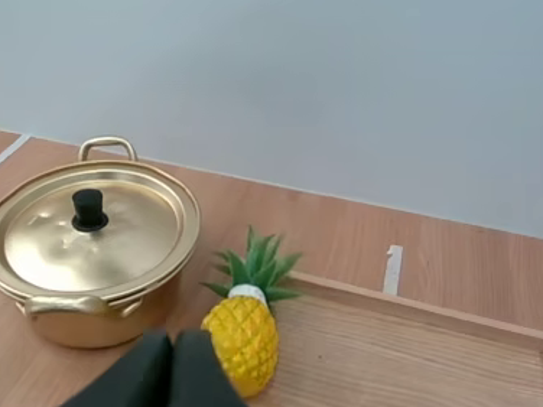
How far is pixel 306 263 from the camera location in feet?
1.70

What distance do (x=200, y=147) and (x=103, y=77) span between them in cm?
12.8

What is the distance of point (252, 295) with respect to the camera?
0.40m

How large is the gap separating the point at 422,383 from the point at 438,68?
0.866 feet

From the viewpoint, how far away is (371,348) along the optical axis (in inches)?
16.99

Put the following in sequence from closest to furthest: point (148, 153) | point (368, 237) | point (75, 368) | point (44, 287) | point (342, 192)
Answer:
1. point (44, 287)
2. point (75, 368)
3. point (368, 237)
4. point (342, 192)
5. point (148, 153)

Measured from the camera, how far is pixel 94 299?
348mm

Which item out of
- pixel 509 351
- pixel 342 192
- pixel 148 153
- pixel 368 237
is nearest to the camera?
pixel 509 351

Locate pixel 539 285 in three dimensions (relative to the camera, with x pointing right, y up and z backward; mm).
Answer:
(238, -73, -510)

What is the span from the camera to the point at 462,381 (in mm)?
412

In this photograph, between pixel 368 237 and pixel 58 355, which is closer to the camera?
pixel 58 355

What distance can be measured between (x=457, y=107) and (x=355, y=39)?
0.11m

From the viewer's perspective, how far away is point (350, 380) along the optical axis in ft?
1.34

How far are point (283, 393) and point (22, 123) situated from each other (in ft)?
1.55

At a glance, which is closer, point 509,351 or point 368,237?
point 509,351

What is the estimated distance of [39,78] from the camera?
616 mm

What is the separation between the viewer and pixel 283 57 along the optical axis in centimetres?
52.4

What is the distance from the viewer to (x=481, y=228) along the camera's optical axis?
57.2cm

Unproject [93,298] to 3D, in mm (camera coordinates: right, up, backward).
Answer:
(-113, -60, -348)

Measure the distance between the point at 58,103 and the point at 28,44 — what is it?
72 mm

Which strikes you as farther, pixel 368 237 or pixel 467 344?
pixel 368 237

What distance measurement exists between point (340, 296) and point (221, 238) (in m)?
0.13

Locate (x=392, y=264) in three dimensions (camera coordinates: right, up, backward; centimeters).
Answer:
(11.0, -5.6, -52.2)
